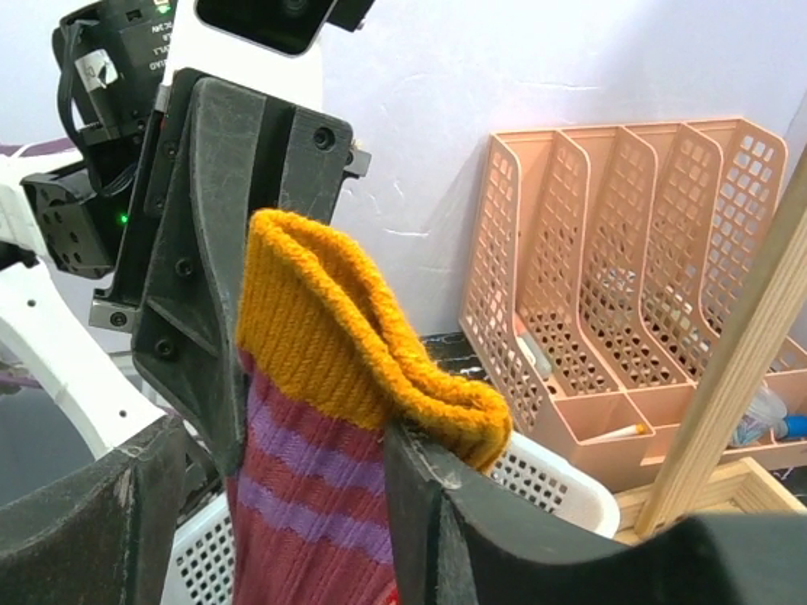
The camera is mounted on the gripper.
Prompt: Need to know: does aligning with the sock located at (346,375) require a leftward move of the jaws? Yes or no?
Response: No

